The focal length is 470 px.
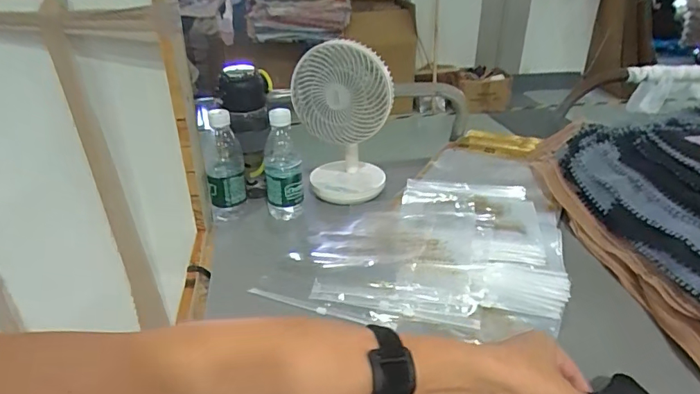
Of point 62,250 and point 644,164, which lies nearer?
point 644,164

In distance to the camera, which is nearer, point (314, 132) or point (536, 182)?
point (314, 132)

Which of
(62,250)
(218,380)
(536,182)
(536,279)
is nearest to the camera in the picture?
(218,380)

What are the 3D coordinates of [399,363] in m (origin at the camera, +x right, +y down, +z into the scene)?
(0.037, 0.123, 0.346)

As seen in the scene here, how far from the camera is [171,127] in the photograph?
0.659 m

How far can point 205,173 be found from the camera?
71.0cm

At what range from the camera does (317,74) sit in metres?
0.710

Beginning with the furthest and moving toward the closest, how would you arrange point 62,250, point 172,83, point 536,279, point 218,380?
point 62,250, point 172,83, point 536,279, point 218,380

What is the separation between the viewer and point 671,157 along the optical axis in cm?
63.7

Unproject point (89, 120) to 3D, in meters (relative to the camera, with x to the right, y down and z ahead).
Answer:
(-0.395, -0.116, 0.709)

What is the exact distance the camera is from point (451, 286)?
57.3 centimetres

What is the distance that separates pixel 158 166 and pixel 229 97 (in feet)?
0.506

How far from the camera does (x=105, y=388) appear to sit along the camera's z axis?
266 mm

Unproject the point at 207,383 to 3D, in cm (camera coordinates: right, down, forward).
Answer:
(-9.1, 11.9, 29.8)

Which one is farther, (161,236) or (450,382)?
(161,236)

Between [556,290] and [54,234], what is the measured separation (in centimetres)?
71.3

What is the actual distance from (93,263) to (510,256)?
24.70 inches

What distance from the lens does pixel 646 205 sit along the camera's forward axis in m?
0.623

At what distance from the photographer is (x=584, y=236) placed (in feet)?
2.254

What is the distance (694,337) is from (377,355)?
38.5 centimetres

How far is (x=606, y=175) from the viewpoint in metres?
0.699

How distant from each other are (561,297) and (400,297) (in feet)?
0.613

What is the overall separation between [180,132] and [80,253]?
0.266 metres
